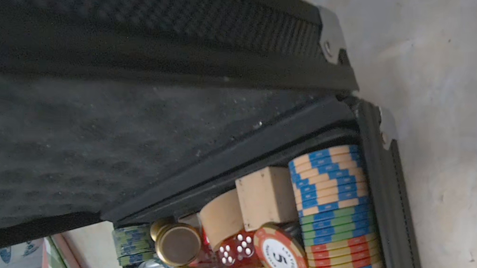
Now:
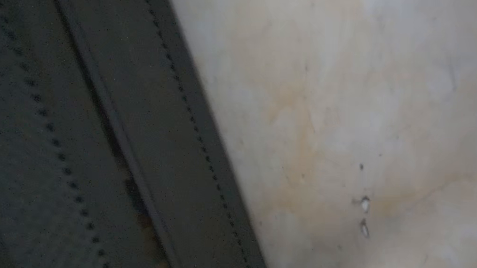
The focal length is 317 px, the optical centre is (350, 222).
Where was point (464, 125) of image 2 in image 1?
out of view
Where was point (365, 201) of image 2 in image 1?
out of view
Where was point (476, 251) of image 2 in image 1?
out of view
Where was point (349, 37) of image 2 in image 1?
out of view
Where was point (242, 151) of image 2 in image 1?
out of view
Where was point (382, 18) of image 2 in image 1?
out of view
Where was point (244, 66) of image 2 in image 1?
out of view
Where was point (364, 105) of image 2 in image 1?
out of view
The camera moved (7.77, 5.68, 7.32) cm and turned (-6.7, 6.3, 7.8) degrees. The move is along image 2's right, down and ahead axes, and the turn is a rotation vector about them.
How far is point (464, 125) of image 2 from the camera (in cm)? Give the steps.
Match in image 1: out of view, so can't triangulate
Depth by eye ≈ 7.4 cm
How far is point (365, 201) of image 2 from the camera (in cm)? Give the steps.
Match in image 1: out of view, so can't triangulate
Depth by eye ≈ 9.1 cm
